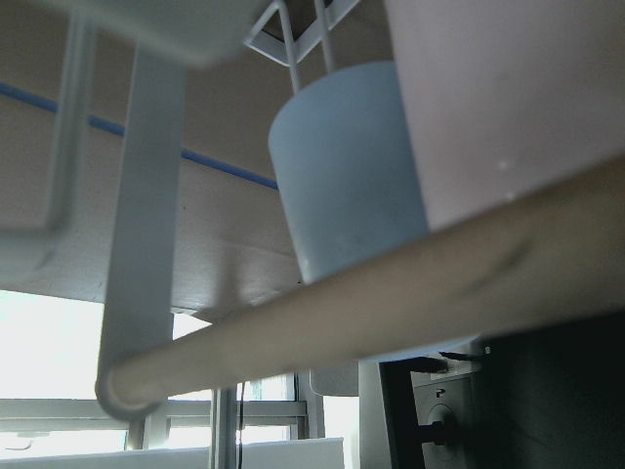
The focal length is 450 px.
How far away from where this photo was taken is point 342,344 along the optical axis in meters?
0.06

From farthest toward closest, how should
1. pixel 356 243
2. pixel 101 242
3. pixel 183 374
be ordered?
pixel 101 242 → pixel 356 243 → pixel 183 374

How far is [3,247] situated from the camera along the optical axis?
0.07 m

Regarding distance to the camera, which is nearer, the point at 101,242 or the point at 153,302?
the point at 153,302

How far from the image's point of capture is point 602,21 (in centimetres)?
7.7

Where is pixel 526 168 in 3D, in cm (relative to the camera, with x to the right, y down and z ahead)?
(3.8, -1.2, 8.1)

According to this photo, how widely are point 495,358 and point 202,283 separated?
1.188 ft

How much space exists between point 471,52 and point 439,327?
59 millimetres

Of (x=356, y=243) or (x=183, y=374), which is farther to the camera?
(x=356, y=243)

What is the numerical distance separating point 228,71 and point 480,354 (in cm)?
44.5

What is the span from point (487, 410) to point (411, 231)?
46.6 cm

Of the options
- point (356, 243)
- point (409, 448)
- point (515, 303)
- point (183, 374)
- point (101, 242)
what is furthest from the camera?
point (409, 448)

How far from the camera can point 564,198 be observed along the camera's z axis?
0.06m

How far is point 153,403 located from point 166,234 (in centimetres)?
5.4

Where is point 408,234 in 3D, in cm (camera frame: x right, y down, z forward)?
(2.6, 0.1, 12.5)

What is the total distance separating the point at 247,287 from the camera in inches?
23.40

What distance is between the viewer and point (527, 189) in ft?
0.26

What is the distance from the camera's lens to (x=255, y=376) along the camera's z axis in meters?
0.08

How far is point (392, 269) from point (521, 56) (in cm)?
5.2

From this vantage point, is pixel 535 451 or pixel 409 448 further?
pixel 409 448

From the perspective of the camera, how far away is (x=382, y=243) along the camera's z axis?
126 millimetres

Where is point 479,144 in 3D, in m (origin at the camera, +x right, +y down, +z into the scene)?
(0.032, -0.017, 0.088)

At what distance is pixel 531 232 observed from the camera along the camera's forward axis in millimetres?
61
